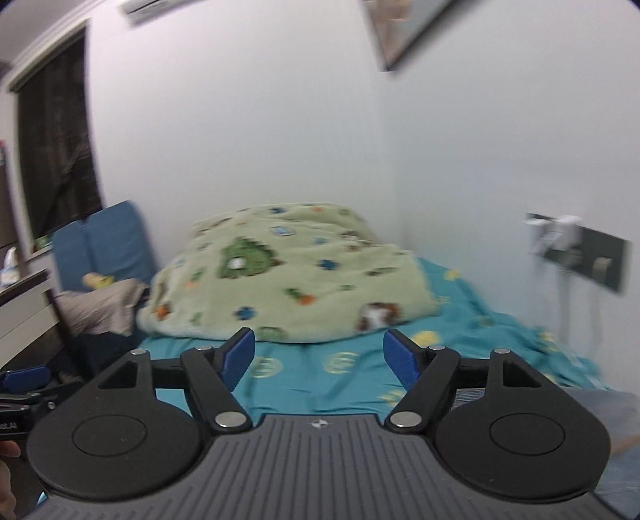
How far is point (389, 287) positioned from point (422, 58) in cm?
67.0

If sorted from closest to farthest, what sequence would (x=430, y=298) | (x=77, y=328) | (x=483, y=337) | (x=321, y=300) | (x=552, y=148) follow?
(x=552, y=148) < (x=483, y=337) < (x=430, y=298) < (x=321, y=300) < (x=77, y=328)

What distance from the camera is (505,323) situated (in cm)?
54.0

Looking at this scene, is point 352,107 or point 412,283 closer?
point 412,283

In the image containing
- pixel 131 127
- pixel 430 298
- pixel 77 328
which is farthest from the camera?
pixel 131 127

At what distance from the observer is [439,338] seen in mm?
572

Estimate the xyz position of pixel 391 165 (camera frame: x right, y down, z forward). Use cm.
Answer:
(31.7, -43.3, 130.6)

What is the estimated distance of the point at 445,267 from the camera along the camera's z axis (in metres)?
0.991

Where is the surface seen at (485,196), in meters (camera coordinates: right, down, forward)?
(0.395, -0.153, 0.638)

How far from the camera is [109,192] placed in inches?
48.78

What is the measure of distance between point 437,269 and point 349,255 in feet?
1.013

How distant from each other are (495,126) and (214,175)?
1.151m

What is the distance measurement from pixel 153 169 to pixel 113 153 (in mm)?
282

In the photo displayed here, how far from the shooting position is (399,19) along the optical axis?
66.9 cm

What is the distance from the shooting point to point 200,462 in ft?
0.139

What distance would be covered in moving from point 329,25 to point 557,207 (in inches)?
51.17

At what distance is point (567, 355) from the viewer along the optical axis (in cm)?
37.4

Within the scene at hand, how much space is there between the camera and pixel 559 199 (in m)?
0.383

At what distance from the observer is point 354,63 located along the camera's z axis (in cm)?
117.1

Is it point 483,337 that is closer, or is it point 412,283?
point 483,337

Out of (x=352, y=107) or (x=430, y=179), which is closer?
(x=430, y=179)

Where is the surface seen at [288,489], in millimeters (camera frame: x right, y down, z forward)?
(-6, 37, 38)

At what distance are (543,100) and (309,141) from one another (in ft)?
3.439
